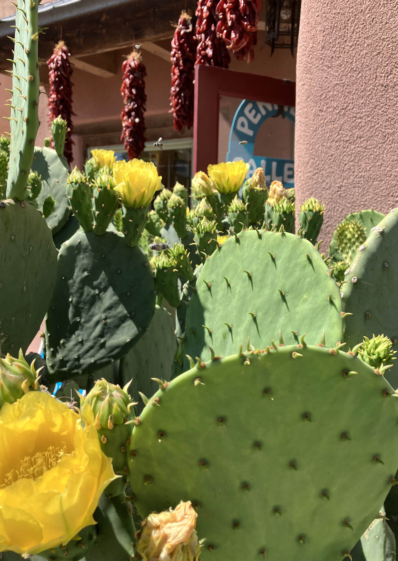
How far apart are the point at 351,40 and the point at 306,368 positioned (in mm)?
2110

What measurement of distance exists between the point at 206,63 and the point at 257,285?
8.81 feet

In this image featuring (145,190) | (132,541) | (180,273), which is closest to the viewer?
(132,541)

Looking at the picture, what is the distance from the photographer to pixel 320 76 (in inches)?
91.0

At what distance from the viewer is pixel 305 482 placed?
0.58m

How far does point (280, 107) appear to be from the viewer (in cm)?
321

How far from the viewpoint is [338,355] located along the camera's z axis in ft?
1.79

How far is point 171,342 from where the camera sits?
1521 mm

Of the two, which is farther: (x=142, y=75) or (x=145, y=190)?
(x=142, y=75)

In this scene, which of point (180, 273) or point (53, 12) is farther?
point (53, 12)

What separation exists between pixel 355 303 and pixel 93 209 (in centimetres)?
67

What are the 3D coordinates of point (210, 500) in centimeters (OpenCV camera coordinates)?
(1, 27, 58)

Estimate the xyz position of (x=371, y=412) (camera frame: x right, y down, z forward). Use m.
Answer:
(0.21, 0.16, 0.57)

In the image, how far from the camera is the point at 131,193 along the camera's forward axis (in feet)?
3.32

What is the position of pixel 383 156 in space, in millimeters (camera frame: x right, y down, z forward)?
(840, -561, 2146)

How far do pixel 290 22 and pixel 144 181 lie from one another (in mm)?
2902

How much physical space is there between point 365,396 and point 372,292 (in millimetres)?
421

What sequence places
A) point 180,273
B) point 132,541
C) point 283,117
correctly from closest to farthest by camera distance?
point 132,541 < point 180,273 < point 283,117

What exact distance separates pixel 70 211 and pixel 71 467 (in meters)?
1.57

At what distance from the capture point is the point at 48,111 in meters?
5.16

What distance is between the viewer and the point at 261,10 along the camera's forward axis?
3549 millimetres

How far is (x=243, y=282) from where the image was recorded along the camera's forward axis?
2.91 feet

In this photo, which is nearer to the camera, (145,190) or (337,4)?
(145,190)
